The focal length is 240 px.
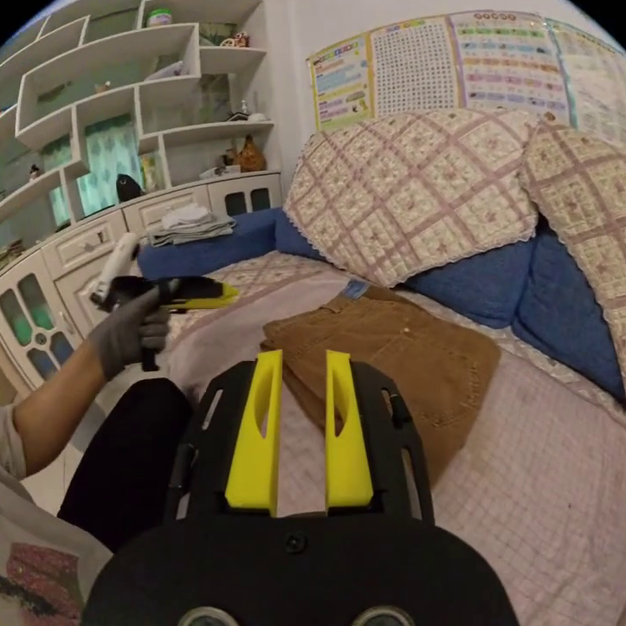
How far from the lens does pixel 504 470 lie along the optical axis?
9.73 inches

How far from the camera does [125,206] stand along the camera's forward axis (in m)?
1.131

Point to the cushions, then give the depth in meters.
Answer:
[414,186], 0.700 meters

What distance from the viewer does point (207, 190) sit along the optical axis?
142.0cm

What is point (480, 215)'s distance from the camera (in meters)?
0.565

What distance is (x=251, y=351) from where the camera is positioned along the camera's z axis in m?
0.566

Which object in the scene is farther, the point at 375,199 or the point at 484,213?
the point at 375,199

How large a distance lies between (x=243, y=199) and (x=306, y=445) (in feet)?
5.492

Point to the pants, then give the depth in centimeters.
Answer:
(405, 359), 48.4 centimeters

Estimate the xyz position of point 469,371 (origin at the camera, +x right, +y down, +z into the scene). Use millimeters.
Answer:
(325, 109, 433)

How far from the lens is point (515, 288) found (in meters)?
0.545

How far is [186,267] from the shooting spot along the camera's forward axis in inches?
43.94

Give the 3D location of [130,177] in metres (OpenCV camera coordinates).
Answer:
(-1.118, -0.900, 1.177)

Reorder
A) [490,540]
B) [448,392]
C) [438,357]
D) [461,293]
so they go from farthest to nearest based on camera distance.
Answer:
[461,293]
[438,357]
[448,392]
[490,540]

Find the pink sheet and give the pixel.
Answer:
(552, 489)

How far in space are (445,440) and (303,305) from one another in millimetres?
542

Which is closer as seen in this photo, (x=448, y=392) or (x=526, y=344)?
(x=448, y=392)

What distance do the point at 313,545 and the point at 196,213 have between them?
1.344 m

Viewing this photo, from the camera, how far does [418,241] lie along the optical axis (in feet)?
2.260

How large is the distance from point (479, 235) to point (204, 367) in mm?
796
